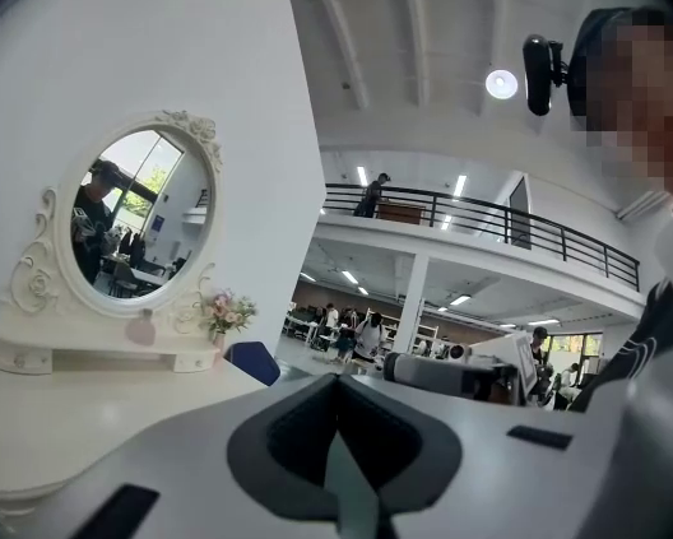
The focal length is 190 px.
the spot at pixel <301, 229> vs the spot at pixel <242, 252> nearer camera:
the spot at pixel <242, 252>
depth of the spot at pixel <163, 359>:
0.496 meters
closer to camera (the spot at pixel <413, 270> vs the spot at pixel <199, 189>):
the spot at pixel <199, 189>
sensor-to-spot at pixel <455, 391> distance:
0.113 meters
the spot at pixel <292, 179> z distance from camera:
1.109 meters
